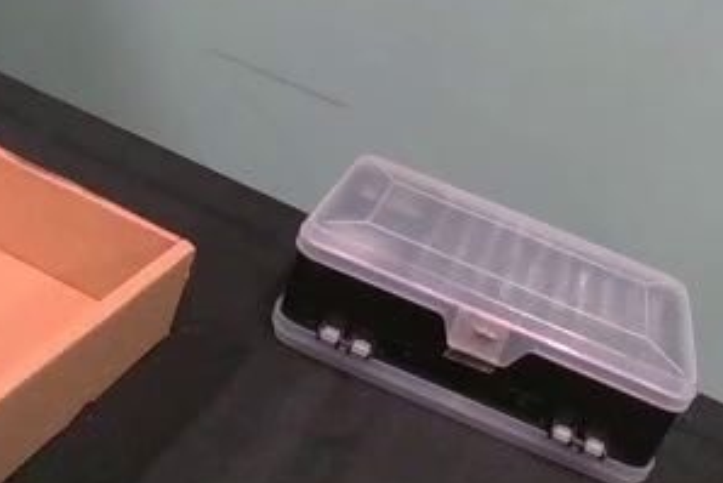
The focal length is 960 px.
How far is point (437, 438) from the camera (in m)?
0.354
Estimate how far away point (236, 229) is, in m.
0.434
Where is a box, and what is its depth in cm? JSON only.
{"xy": [476, 311], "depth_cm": 35.0}
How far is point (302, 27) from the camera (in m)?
0.717
